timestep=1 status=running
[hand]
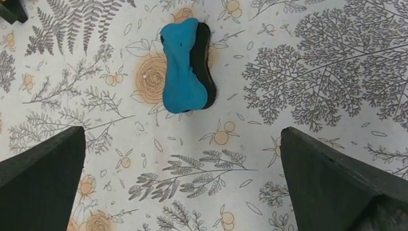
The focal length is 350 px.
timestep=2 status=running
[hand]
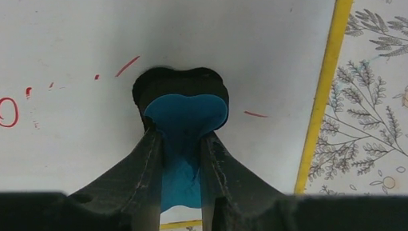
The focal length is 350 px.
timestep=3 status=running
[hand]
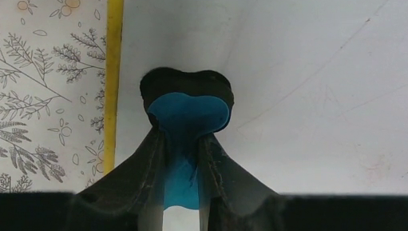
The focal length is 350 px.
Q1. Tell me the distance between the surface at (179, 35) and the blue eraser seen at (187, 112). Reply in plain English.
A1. The direct distance between the surface at (179, 35) and the blue eraser seen at (187, 112) works out to 2.9 cm.

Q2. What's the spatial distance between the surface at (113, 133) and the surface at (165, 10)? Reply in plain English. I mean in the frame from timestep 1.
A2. The actual distance between the surface at (113, 133) and the surface at (165, 10) is close to 11.9 cm.

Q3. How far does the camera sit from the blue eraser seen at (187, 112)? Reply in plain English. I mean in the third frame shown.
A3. In camera coordinates, the blue eraser seen at (187, 112) has a depth of 13.1 cm.

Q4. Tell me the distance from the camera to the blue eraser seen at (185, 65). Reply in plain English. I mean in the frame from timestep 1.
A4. In camera coordinates, the blue eraser seen at (185, 65) has a depth of 26.4 cm.

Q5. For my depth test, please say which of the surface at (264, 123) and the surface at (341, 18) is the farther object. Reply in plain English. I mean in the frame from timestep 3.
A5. Looking at the surface at (264, 123) and the surface at (341, 18), the one further back is the surface at (264, 123).

